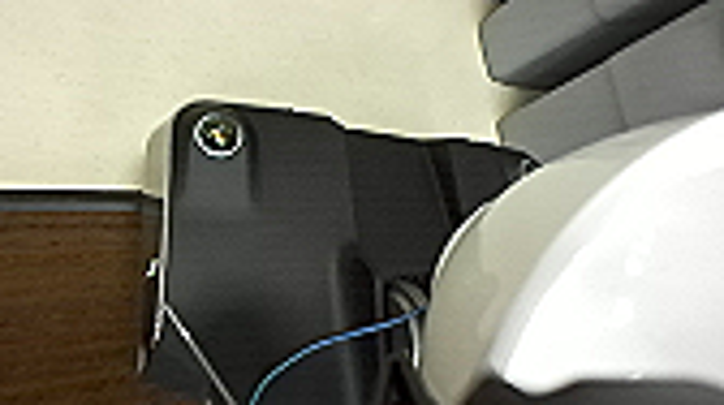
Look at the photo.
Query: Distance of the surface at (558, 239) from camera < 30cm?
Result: yes
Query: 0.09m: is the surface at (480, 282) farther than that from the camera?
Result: yes
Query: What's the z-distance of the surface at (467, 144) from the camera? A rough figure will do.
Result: around 68cm
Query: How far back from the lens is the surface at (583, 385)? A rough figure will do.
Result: around 11cm
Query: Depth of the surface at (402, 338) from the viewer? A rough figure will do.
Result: around 41cm
